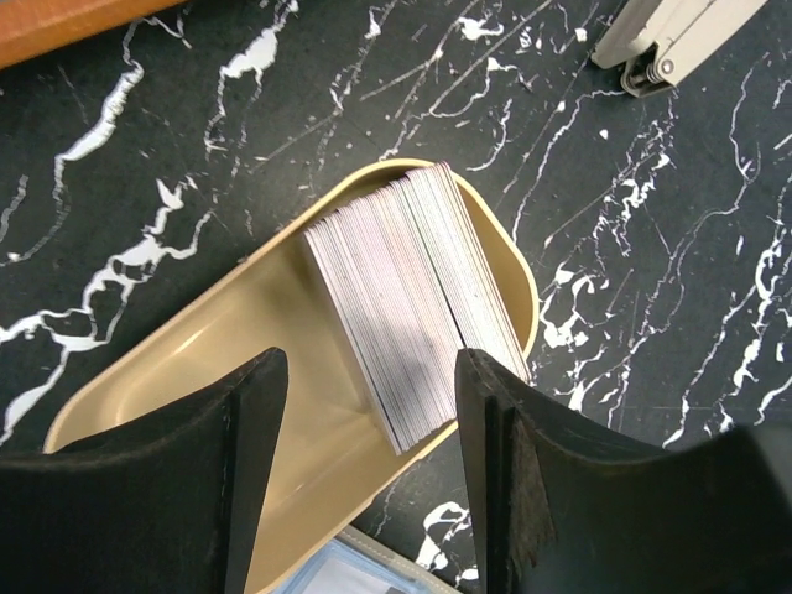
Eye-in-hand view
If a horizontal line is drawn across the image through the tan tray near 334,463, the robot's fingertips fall above it.
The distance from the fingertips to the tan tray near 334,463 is 92 millimetres.
